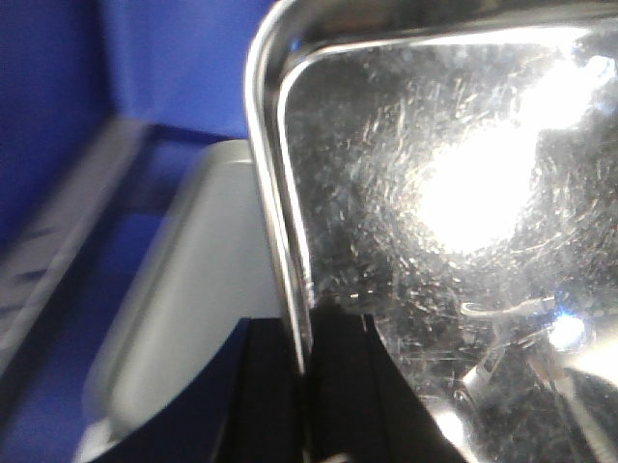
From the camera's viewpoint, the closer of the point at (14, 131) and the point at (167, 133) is the point at (14, 131).
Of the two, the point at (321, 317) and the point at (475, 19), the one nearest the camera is the point at (321, 317).
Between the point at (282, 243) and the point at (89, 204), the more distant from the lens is the point at (89, 204).
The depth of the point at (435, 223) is 140 mm.
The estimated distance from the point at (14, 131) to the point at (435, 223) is 288 mm.
